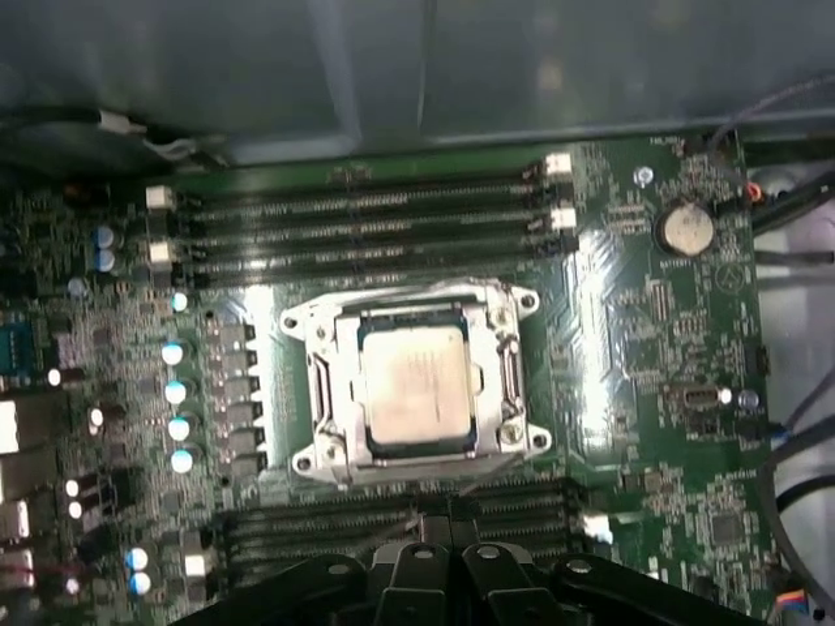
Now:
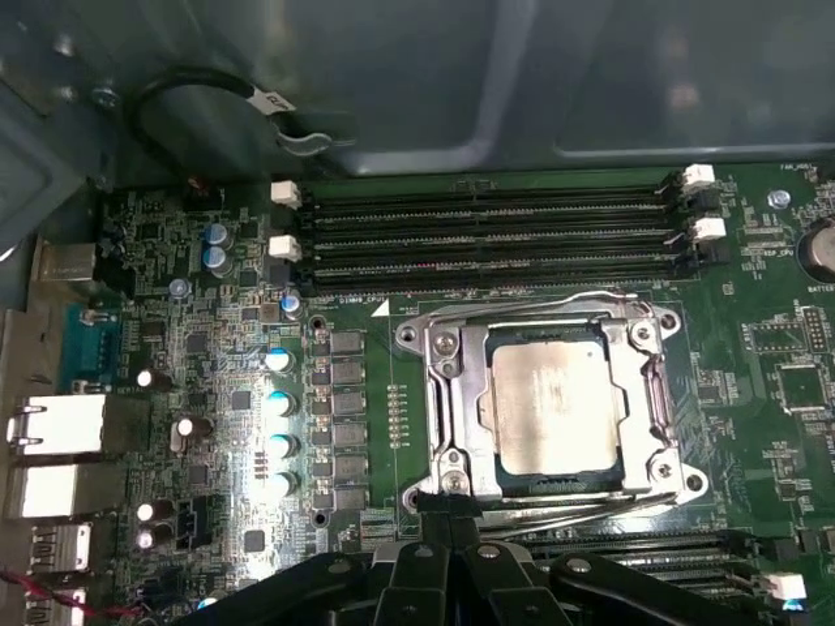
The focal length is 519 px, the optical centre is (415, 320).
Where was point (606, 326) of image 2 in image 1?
[466, 312]
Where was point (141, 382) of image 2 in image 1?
[52, 381]
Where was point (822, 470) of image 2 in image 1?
[650, 424]
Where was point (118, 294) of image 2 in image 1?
[19, 300]
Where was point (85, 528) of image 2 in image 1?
[22, 505]
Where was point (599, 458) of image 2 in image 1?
[456, 426]
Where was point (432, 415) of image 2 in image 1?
[314, 393]
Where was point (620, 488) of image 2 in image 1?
[473, 450]
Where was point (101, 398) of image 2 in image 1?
[11, 406]
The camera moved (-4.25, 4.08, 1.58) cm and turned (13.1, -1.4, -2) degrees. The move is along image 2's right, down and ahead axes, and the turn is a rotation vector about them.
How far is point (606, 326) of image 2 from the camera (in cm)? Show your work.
Match in image 1: (466, 312)
Lens distortion: small
Without the rotation = (466, 312) rotated by (-13.1, 1.4, 2) degrees = (478, 435)
Disparity in x = 478 - 606 = -128 px
Pixels from centre = 478 - 415 = 63 px
Depth = (focal length * move right - pixels from centre * move ahead) / disparity = (519 * (-4.25) - 63 * 1.58) / (-128) = (-2205.75 - 99.54) / (-128) = -2305.29 / (-128) = 18.0 cm
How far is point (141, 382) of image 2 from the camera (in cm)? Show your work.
Match in image 1: (52, 381)
Lens distortion: small
Without the rotation = (52, 381) rotated by (-13.1, 1.4, 2) degrees = (48, 491)
Disparity in y = 491 - 382 = 109 px
Pixels from centre = 491 - 320 = 171 px
Depth = (focal length * move down - pixels from centre * move ahead) / disparity = (519 * 4.08 - 171 * 1.58) / 109 = (2117.52 - 270.18) / 109 = 1847.34 / 109 = 16.9 cm
